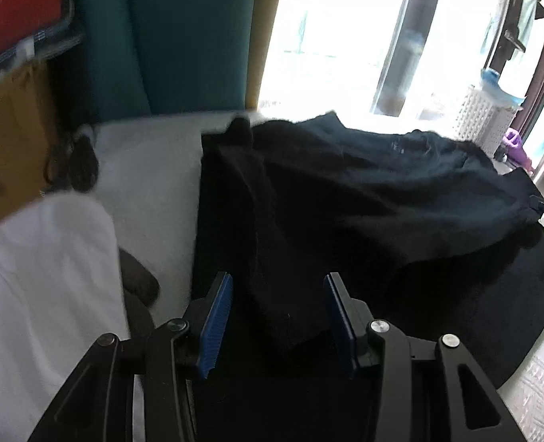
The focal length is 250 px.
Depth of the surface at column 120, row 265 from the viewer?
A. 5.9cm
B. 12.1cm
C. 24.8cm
B.
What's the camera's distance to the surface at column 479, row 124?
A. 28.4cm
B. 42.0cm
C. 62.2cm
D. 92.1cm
A.
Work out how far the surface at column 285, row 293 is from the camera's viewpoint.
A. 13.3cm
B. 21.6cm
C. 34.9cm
A.
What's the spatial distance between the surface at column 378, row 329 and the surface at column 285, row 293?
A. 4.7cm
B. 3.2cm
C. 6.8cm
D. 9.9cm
C.
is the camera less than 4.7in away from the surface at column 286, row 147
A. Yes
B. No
B.
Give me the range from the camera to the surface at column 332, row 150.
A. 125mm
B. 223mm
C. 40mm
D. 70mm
B.
